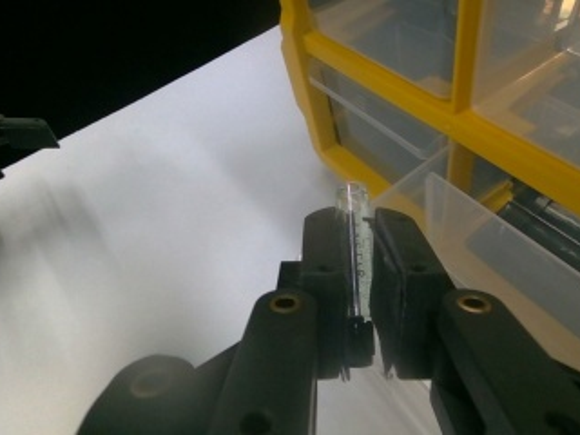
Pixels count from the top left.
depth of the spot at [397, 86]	19.1 cm
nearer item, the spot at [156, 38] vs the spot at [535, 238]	the spot at [535, 238]
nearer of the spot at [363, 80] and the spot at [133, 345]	the spot at [363, 80]
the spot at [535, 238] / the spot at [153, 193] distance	31.4 cm
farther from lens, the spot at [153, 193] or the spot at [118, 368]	the spot at [153, 193]
